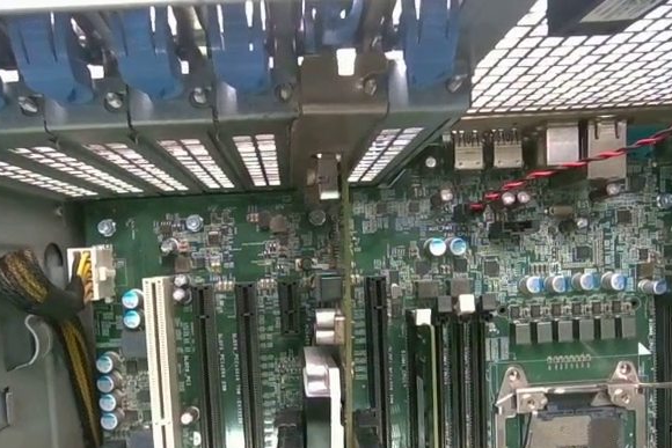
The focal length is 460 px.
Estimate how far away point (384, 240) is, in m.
0.220
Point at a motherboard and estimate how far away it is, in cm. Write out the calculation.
Position in the image: (497, 338)
Endpoints: (94, 321), (656, 336)
Apparent span = sqrt((656 - 94)^2 + (336 - 321)^2) = 562 px
True span ≈ 27.7 cm
Depth = focal length * true span / apparent span = 460 * 27.7 / 562 = 22.7 cm
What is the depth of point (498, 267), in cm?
22.2
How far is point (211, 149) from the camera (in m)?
0.136
